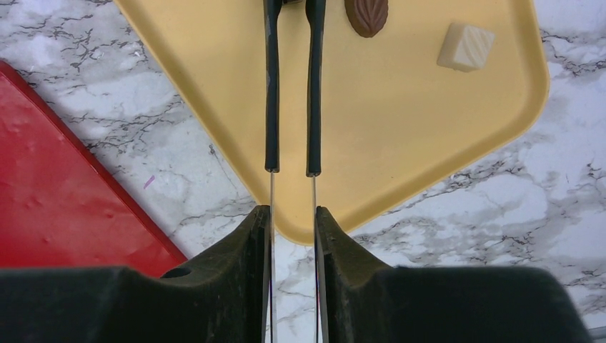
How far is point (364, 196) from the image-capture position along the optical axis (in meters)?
0.241

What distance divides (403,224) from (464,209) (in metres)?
0.055

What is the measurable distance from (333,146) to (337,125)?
0.050ft

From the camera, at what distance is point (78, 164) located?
0.667ft

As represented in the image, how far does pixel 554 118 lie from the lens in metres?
0.244

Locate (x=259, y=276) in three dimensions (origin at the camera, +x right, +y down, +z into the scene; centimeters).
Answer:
(-1.4, 3.2, 9.5)

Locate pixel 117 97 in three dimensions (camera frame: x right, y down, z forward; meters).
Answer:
(-0.119, -0.048, 0.195)

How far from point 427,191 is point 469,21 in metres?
0.125

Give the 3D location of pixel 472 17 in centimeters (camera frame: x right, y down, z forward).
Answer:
(11.2, -10.4, 20.5)

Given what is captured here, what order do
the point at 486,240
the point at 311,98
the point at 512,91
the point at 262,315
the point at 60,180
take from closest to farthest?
1. the point at 262,315
2. the point at 311,98
3. the point at 60,180
4. the point at 512,91
5. the point at 486,240

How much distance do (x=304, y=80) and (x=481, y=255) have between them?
22.6cm

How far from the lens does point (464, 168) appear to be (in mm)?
248

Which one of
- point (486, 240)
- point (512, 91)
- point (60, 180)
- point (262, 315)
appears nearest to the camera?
point (262, 315)

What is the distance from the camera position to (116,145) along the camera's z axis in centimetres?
20.5

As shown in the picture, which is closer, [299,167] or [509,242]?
[299,167]

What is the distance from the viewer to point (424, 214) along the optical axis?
0.258 metres

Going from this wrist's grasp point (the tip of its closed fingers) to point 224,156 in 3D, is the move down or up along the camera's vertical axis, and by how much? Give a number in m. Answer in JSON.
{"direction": "up", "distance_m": 0.030}

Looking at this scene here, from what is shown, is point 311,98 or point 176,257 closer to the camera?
point 311,98

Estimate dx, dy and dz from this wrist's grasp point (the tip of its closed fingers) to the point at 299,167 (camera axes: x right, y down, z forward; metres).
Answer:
(0.002, -0.023, 0.076)

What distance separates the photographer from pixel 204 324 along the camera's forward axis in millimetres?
54

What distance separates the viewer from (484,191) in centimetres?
25.8

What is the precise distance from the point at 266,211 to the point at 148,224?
0.439 ft

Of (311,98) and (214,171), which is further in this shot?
(214,171)

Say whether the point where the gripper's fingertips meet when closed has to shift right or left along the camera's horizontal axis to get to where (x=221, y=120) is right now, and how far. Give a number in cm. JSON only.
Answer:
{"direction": "left", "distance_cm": 5.0}

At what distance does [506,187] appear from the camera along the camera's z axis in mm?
260

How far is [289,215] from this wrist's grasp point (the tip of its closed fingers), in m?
0.089

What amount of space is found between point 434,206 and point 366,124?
95 millimetres
